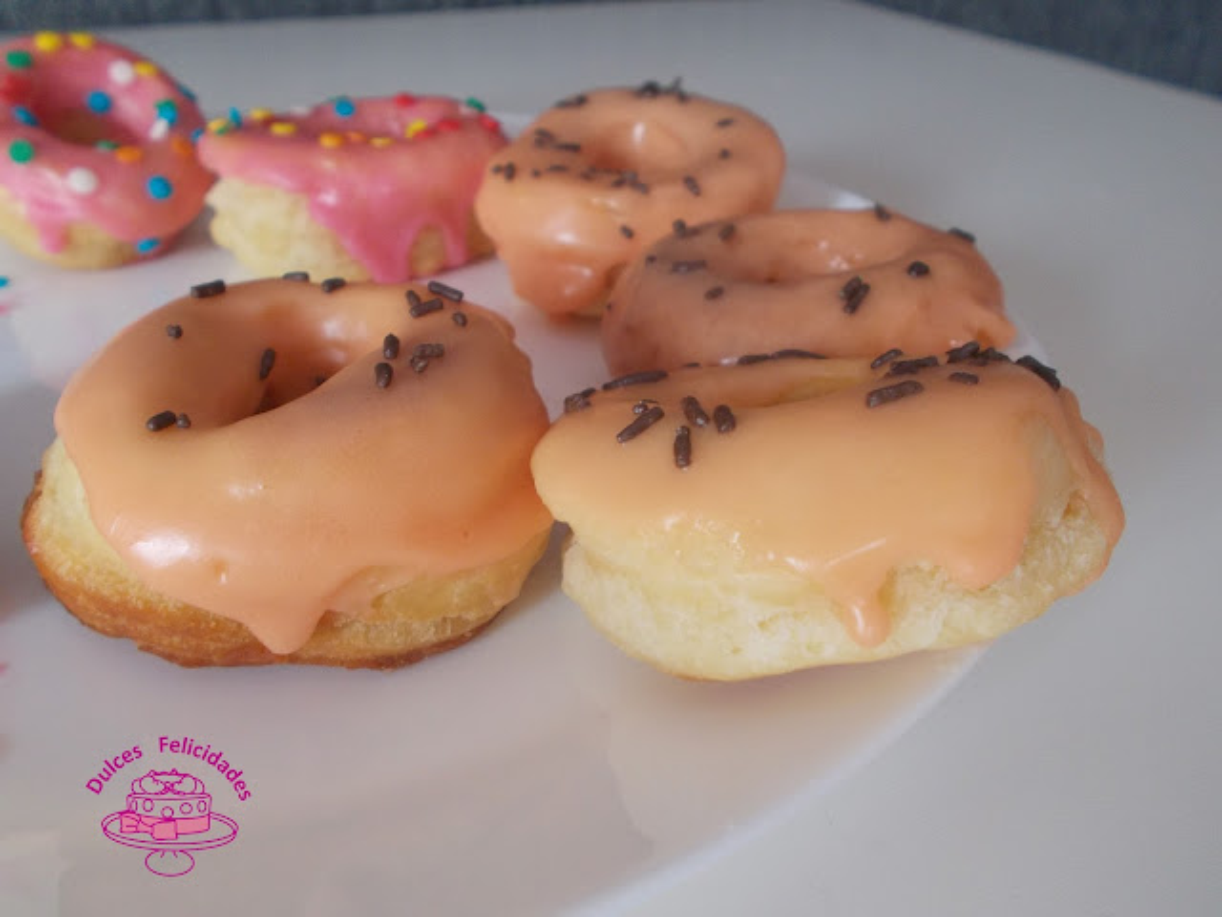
**Question:** Who's closer to the camera, the donut seen at column 825, row 509 or the pink glazed donut seen at column 352, row 186? Tell me briefly.
**Answer:** The donut is closer to the camera.

**Question:** hey which is further back, the surface at column 963, row 138 or the surface at column 678, row 216
Tell me briefly.
**Answer:** the surface at column 963, row 138

**Question:** quick q: the surface at column 726, row 759 under 16 inches from the cam? Yes or no?
**Answer:** Yes

**Question:** What's the camera's distance to the surface at column 201, row 774? Tell me briefly.
**Answer:** Around 9.4 inches.

**Question:** Between the donut seen at column 825, row 509 and the pink glazed donut seen at column 352, row 186, how far is it? Tell me briefly.
**Answer:** Roughly 5.7 inches in a straight line.

